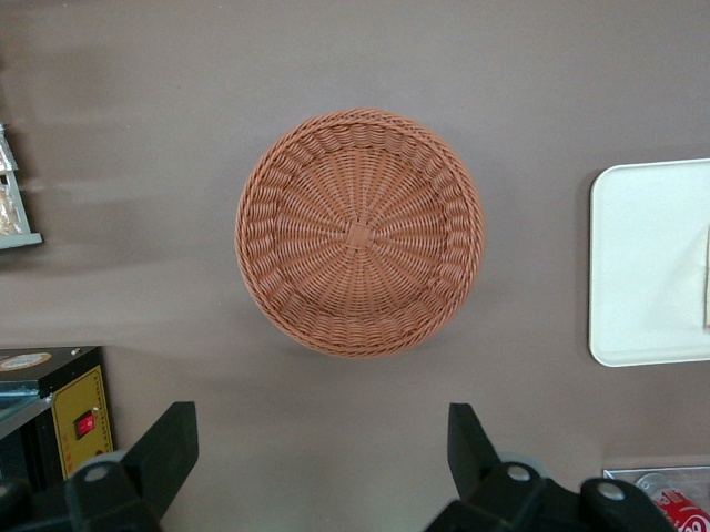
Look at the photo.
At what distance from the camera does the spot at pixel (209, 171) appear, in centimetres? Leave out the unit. 54.9
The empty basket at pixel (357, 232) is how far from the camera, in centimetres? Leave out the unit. 54.7
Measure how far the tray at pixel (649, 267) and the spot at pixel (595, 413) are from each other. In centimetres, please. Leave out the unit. 21.3
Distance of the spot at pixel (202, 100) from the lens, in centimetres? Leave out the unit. 53.5
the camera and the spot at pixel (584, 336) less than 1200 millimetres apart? yes
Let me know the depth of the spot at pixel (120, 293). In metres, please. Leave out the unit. 0.578
